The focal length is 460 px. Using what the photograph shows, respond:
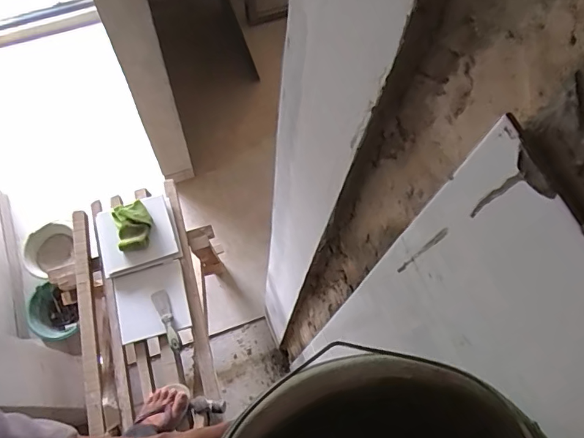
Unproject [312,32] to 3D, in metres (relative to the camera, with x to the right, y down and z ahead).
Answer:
(0.022, -0.200, 0.497)

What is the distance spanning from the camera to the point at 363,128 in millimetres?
451

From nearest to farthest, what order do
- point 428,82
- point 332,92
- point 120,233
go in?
point 428,82 → point 332,92 → point 120,233

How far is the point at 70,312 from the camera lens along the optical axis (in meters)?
1.924

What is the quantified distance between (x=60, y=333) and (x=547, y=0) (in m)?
2.049

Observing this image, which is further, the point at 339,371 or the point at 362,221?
the point at 362,221

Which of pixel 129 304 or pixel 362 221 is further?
pixel 129 304

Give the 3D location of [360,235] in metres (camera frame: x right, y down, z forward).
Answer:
(0.089, 0.021, 0.613)

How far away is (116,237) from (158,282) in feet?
0.572

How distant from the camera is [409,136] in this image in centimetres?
42.6

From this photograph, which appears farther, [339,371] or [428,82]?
[428,82]

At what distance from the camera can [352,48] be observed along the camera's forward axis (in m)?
0.526

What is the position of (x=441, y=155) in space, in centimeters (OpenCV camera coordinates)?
(12.0, -5.1, 38.2)

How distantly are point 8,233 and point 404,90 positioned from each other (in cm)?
196.4

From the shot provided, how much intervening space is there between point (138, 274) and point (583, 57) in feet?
3.960

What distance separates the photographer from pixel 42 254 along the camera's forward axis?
196.7 centimetres

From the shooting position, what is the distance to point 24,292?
1849 millimetres

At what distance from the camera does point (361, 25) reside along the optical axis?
0.497m

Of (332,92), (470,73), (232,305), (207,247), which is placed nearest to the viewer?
(470,73)

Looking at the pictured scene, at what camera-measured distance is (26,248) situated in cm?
192.1

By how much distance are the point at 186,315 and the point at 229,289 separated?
0.829 metres

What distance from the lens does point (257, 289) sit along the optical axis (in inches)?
90.27

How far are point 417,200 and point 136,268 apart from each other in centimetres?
100.7
